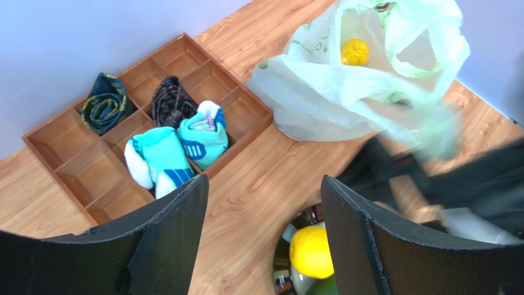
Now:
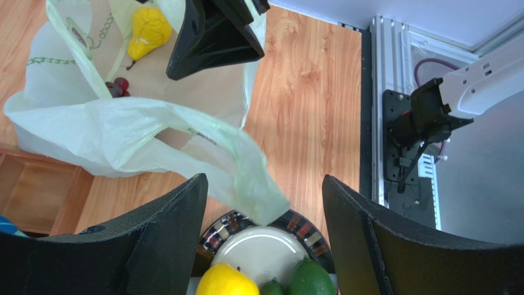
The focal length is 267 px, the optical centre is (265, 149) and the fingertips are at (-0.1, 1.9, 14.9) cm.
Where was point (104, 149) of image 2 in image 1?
[340, 93]
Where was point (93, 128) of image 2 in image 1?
[334, 79]
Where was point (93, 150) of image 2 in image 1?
[332, 92]
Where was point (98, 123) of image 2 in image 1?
[339, 77]
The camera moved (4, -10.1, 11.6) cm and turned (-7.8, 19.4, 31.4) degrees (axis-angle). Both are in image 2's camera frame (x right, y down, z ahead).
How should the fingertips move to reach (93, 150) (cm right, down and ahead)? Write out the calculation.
Same point in image 1: (332, 92)
Lens distortion: small
With the camera's turn undone = (332, 92) rotated by (7.8, -19.4, -31.4) degrees = (194, 51)
Parallax in x = 194 - 93 = 101 px
Pixels from centre = 194 - 265 = -71 px
Depth = (focal length * move right - pixels from centre * move ahead) / parallax = (267 * 4 - (-71) * 11.6) / 101 = (1068 - (-823.6)) / 101 = 1891.6 / 101 = 18.7 cm
Right of the camera ≈ -12.3 cm
Down from the camera ≈ 0.0 cm
Offset = (right, down, depth) - fingertips = (-12.3, 0.0, 18.7) - (-0.1, 1.9, 14.9) = (-12.2, -1.9, 3.8) cm
Between the fingers? no
